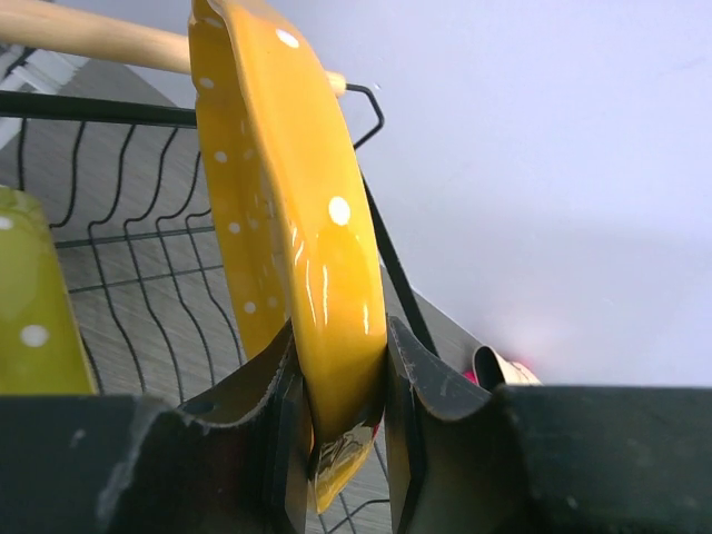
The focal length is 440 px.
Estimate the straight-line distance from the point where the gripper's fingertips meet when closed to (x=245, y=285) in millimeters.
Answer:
62

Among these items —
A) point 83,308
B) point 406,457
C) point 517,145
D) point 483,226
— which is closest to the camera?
point 406,457

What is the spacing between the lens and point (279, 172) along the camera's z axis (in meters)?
0.089

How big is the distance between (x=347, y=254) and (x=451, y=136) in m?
0.362

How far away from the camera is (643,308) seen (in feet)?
1.945

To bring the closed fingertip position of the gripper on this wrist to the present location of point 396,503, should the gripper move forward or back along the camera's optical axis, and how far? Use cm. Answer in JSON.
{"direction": "back", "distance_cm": 5.5}

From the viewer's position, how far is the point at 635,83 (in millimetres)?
355

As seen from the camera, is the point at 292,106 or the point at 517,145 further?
the point at 517,145

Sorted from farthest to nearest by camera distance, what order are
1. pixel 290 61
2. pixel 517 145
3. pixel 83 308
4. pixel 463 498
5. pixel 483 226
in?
pixel 483 226, pixel 517 145, pixel 83 308, pixel 290 61, pixel 463 498

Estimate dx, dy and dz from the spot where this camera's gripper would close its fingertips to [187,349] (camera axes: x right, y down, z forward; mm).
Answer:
(-137, 48, 210)

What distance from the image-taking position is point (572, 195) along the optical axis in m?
0.457

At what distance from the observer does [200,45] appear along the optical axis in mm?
144

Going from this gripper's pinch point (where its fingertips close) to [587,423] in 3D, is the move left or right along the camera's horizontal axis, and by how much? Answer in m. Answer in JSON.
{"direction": "right", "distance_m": 0.021}

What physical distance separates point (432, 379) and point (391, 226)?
454 mm

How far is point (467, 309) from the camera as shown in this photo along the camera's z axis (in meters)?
0.658

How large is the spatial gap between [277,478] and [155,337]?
1.011 feet

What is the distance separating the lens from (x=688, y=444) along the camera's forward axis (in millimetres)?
32

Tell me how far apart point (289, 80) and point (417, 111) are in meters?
0.337

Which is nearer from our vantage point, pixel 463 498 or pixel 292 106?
pixel 463 498

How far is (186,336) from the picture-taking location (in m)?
0.362

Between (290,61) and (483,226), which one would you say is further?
(483,226)

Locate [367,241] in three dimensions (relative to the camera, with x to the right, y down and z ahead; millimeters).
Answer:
(2, -6, 98)

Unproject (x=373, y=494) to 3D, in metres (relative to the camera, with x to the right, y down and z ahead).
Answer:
(0.017, 0.237, 0.457)

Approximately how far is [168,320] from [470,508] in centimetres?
35.0

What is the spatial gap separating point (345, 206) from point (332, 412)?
4.7 cm

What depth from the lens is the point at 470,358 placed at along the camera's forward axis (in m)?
0.687

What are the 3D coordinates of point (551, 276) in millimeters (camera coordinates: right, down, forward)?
(253, 9, 568)
